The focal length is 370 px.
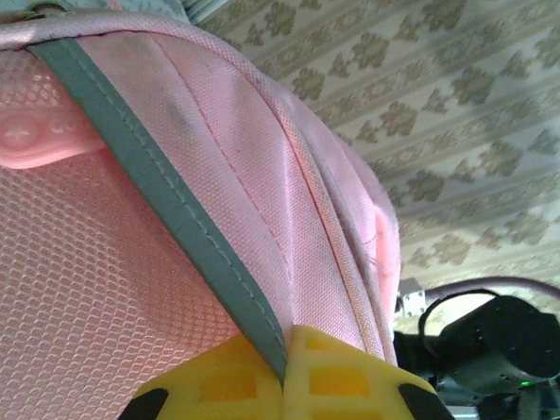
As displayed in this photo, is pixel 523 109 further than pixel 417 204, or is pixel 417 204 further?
pixel 417 204

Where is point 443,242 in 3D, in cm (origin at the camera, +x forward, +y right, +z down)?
(74.4, 33.0, 6.5)

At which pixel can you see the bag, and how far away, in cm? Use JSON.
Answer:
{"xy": [84, 296], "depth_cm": 10.6}

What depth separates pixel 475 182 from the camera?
69.5cm

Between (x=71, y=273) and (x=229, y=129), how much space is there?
0.206 feet

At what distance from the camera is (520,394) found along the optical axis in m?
0.287

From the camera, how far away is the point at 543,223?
674 mm

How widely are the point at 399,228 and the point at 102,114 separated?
2.441ft

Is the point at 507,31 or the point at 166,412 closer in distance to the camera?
the point at 166,412

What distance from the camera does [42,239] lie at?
10.2cm

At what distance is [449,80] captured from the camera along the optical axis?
66.4 cm

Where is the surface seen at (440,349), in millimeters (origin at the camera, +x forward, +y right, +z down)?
(282, 124, 108)

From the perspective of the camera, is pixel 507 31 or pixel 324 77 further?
pixel 324 77

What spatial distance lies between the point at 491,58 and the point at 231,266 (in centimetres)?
72.6

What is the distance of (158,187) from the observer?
8.0 cm

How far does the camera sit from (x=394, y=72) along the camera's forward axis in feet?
2.271

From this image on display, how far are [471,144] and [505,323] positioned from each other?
1.693 feet

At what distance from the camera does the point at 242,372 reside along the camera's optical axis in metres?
0.071
